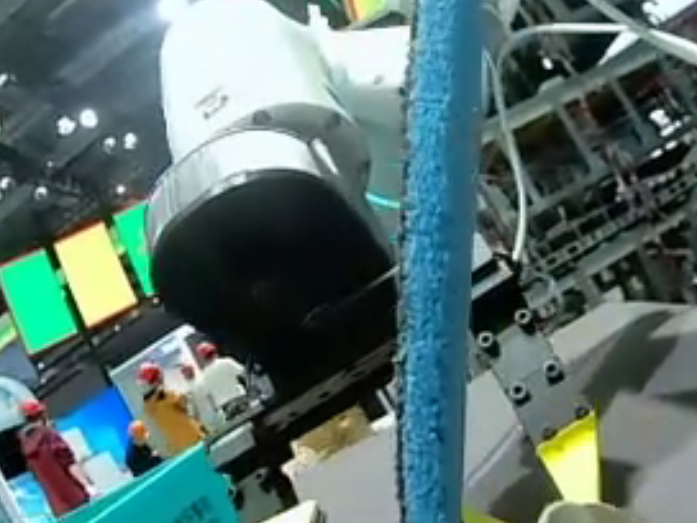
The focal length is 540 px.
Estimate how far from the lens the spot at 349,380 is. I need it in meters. 0.201 m.
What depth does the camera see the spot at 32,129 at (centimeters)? The depth is 575.0 cm.
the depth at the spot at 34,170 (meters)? Approximately 6.351 m.
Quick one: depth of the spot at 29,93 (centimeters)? The spot at 29,93 sits about 524.6 cm away.
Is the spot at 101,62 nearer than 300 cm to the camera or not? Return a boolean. False
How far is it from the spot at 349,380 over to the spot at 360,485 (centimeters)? Around 50.5 cm, point to point.
